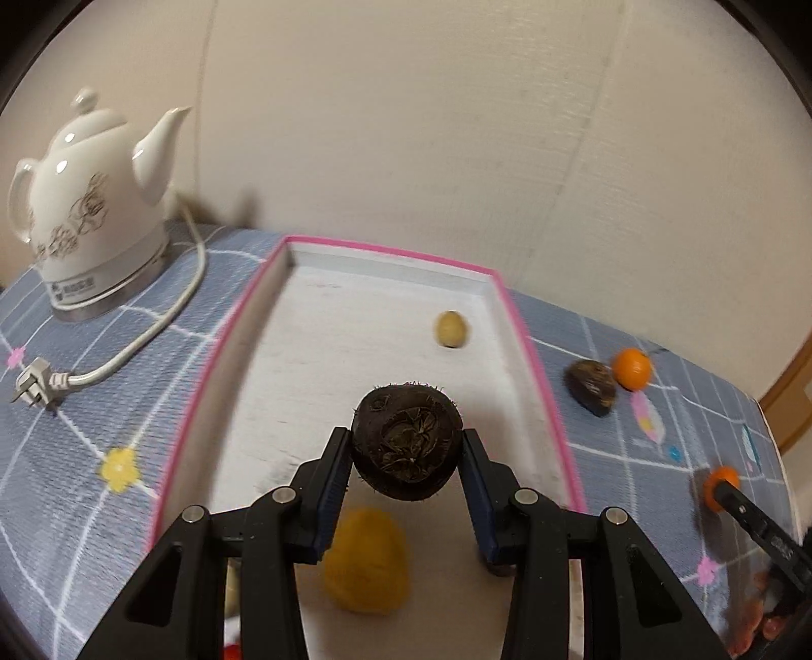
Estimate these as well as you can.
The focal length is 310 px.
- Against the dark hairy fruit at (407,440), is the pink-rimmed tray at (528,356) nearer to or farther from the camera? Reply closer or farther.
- Farther.
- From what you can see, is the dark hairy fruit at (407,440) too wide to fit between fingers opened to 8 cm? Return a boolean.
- False
